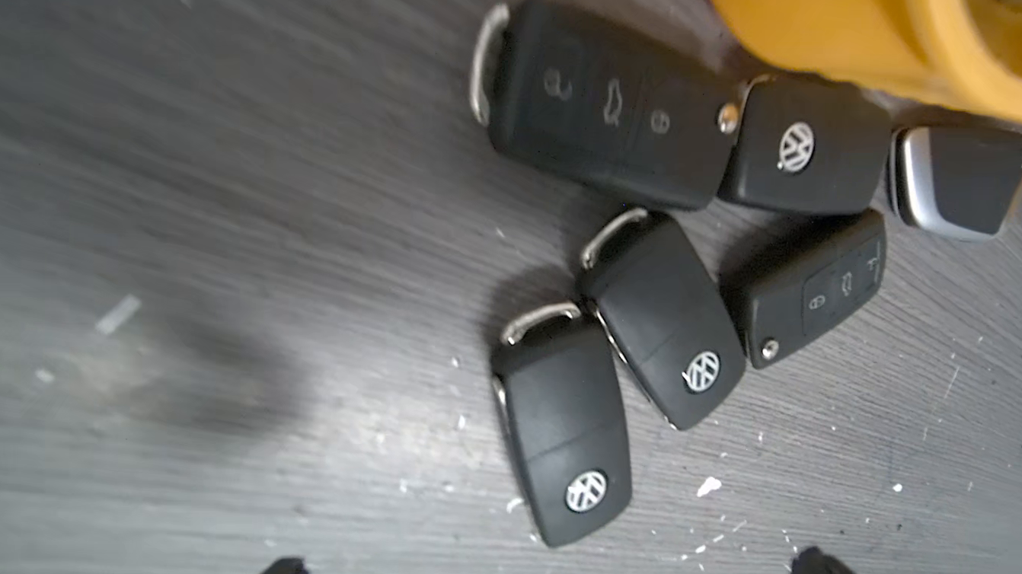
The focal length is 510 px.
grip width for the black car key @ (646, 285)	3.3 cm.
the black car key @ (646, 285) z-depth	13.6 cm.
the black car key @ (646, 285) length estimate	6.3 cm.
